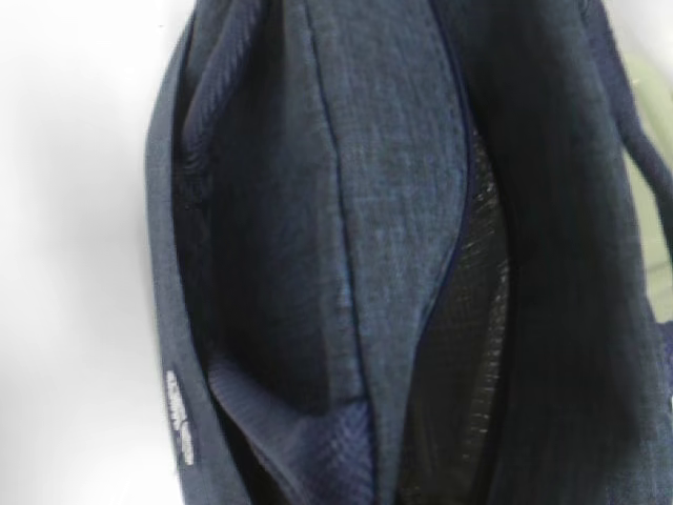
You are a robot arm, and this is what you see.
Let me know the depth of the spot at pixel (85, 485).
10.4in

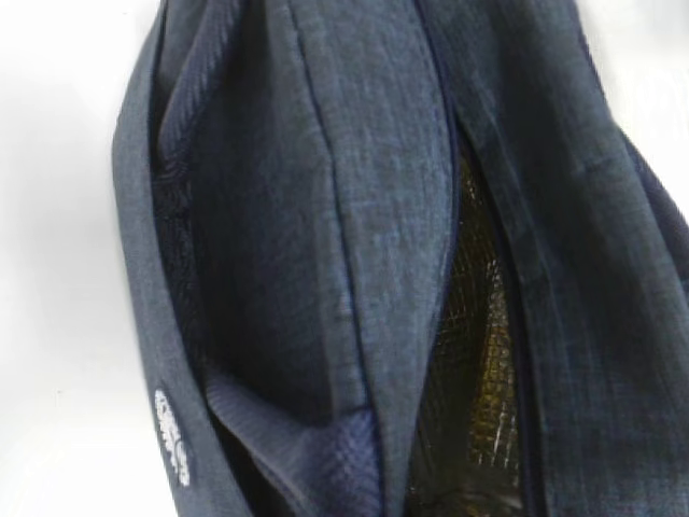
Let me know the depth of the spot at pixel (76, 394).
10.6in

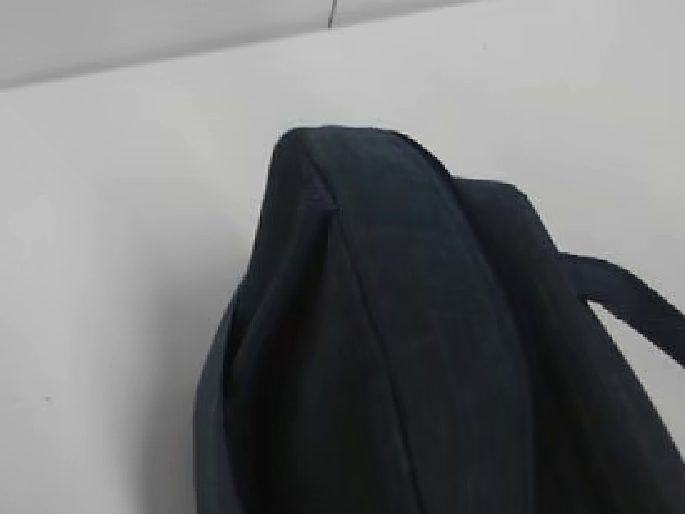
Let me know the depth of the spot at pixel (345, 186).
10.7in

